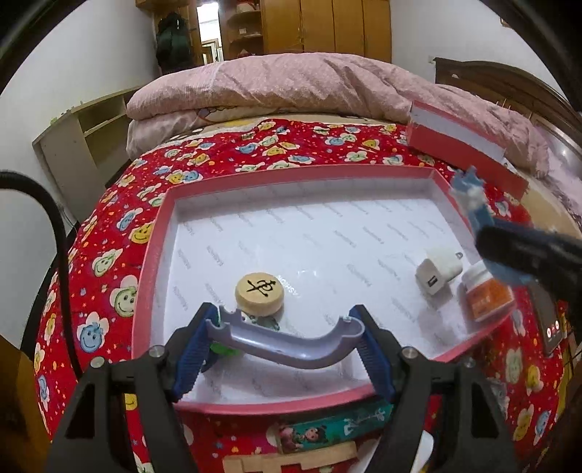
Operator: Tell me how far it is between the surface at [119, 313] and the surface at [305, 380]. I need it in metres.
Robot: 0.151 metres.
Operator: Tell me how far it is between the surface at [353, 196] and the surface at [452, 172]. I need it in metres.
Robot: 0.240 metres.
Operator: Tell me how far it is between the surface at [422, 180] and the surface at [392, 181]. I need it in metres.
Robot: 0.042 metres.
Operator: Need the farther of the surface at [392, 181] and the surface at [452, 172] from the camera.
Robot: The surface at [452, 172].
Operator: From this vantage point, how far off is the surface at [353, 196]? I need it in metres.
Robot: 0.210 metres.
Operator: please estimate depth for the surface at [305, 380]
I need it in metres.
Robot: 0.119 metres.
